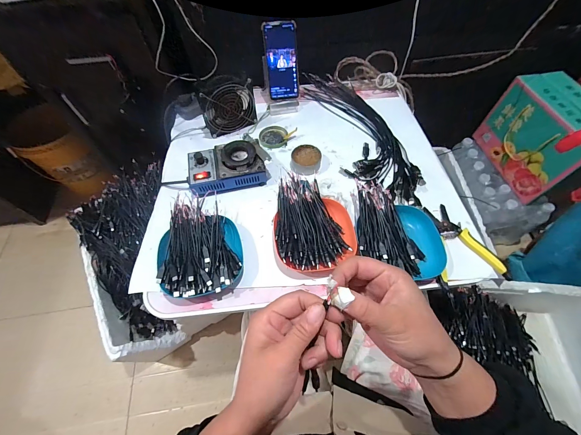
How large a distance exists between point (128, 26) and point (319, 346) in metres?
0.734

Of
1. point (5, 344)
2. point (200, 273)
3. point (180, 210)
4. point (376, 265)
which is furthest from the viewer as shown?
point (5, 344)

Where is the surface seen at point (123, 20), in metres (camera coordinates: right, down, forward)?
(-0.356, -0.421, 0.562)

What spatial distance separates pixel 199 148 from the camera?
613 millimetres

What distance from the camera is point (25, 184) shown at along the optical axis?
96.6 centimetres

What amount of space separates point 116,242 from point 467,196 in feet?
3.602

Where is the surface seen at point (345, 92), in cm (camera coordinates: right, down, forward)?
(14.4, -32.9, 69.5)

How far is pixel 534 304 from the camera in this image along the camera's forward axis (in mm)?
756

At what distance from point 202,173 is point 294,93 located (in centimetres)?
32.6

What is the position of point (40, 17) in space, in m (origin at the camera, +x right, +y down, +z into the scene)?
(-0.491, -0.394, 0.519)

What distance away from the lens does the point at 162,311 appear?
1.395 feet

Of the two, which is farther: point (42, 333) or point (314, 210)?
point (42, 333)

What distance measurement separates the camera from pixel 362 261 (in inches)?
10.03

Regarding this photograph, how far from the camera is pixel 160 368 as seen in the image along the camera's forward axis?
2.721 ft

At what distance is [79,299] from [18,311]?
0.606 feet

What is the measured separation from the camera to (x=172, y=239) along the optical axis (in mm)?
441

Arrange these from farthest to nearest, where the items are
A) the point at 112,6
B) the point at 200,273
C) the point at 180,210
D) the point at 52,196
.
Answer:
the point at 52,196 > the point at 112,6 > the point at 180,210 > the point at 200,273

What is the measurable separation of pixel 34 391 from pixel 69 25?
1020mm

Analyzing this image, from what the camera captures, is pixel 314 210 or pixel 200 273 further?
pixel 314 210

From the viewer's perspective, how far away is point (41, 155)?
95.2cm

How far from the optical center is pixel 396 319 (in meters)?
0.226

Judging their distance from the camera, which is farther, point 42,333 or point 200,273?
point 42,333

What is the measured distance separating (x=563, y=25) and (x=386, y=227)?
79.4cm
